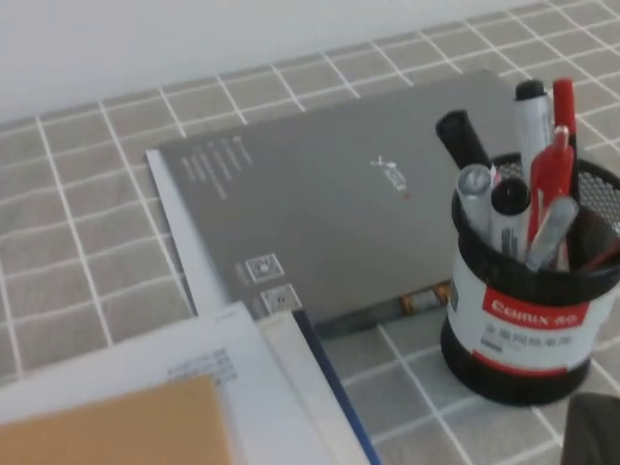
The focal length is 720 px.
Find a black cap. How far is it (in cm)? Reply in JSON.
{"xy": [510, 197], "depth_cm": 32.1}
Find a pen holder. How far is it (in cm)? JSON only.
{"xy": [521, 328], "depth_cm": 34.0}
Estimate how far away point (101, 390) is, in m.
0.32
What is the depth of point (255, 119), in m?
0.57
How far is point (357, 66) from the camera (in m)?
0.63
